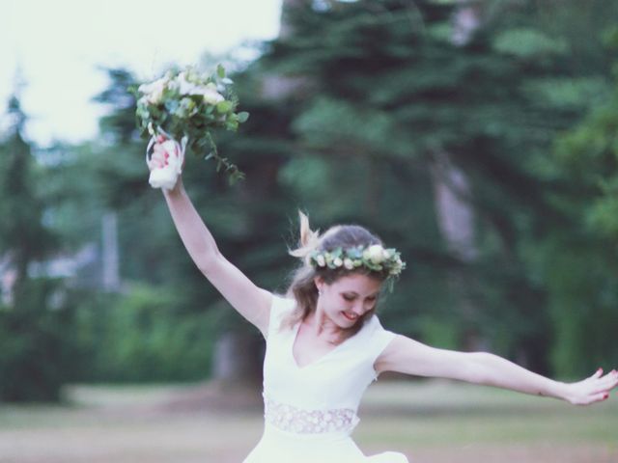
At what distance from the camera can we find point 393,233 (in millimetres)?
23484

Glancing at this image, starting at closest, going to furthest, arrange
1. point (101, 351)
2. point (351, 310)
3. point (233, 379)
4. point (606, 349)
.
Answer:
point (351, 310) → point (233, 379) → point (606, 349) → point (101, 351)

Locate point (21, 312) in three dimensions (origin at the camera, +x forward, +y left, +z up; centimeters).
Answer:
(2827, 675, -189)

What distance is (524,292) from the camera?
25.0m

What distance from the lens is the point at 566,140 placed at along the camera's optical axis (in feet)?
50.9

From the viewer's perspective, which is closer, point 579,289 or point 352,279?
point 352,279

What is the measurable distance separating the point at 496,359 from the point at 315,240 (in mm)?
940

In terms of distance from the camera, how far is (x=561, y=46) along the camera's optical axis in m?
25.7

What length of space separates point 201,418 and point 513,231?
25.3 feet

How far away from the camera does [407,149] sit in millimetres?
22609

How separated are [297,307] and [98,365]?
33180 millimetres

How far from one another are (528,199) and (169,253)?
7201 millimetres

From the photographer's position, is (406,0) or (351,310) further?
(406,0)

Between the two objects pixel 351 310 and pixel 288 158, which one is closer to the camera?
pixel 351 310

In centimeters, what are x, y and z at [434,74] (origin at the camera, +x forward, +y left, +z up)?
(2111, -219, 275)

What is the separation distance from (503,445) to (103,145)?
92.9 feet

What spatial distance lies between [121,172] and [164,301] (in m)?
2.80

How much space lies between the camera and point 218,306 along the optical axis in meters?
22.7

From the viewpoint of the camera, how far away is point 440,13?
71.3 ft

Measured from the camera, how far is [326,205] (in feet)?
96.7

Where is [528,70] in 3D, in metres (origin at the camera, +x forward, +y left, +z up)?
(22.38, -4.09, 2.99)

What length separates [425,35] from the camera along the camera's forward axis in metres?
21.6

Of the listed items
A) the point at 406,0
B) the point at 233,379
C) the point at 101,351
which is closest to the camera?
the point at 406,0
